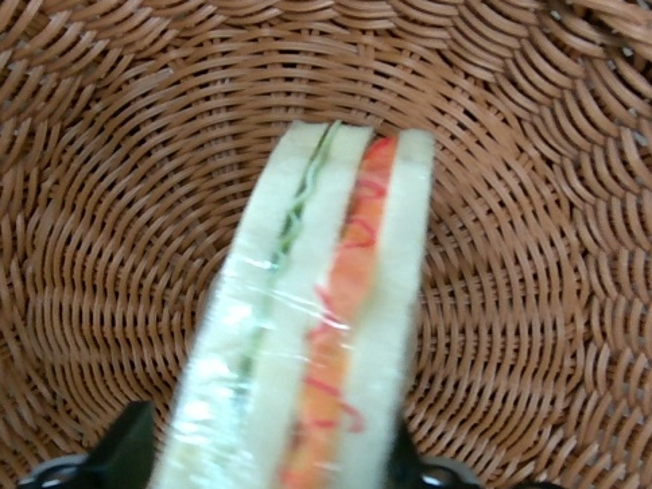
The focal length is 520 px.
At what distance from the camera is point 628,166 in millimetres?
158

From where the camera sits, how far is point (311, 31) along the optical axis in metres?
0.175

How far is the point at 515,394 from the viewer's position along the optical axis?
0.200 metres

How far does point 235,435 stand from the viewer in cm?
11.6

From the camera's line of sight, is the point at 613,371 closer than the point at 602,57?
No

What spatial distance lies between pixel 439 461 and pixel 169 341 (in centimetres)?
11.2

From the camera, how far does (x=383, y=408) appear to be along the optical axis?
0.388 ft

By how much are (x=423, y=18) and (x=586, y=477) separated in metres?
0.168

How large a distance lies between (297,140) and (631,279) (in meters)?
0.118

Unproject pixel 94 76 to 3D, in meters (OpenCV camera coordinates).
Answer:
(-0.080, -0.058, 0.177)

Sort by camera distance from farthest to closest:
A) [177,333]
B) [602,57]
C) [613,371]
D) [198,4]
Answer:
[177,333], [613,371], [198,4], [602,57]

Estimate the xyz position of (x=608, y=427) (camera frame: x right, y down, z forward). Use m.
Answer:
(0.100, 0.065, 0.186)

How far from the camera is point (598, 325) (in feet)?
0.617

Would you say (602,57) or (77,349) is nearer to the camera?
(602,57)

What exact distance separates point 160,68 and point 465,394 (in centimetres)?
16.5

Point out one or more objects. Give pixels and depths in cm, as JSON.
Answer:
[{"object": "sandwich", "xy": [309, 369], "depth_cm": 11.8}, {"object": "round reddish-brown wicker basket", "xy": [34, 191], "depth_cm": 19.5}]

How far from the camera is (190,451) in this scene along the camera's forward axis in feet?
0.380

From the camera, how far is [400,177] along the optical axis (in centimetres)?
14.8
